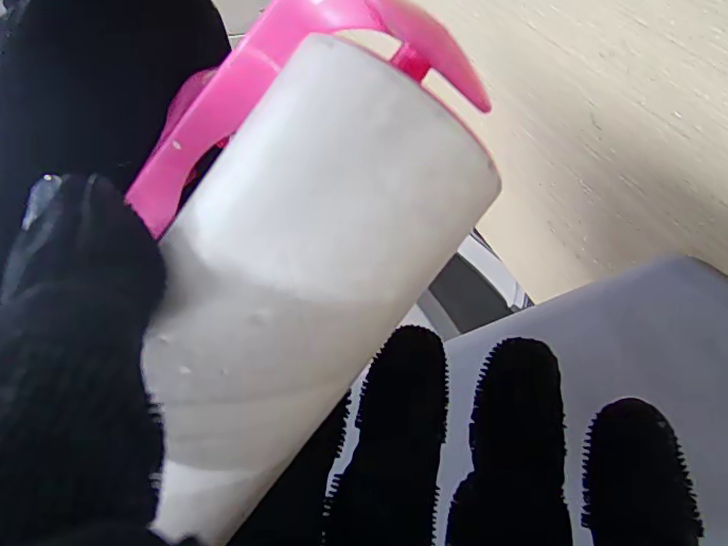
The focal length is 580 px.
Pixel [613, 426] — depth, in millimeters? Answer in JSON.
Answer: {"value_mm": 117}
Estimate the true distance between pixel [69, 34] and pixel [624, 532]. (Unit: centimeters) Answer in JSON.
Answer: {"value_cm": 16.9}
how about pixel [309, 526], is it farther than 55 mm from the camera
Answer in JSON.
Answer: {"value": true}
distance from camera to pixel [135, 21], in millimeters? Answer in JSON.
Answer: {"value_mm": 159}
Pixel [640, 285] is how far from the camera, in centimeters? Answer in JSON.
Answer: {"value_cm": 28.7}
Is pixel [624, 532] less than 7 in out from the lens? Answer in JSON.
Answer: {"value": true}
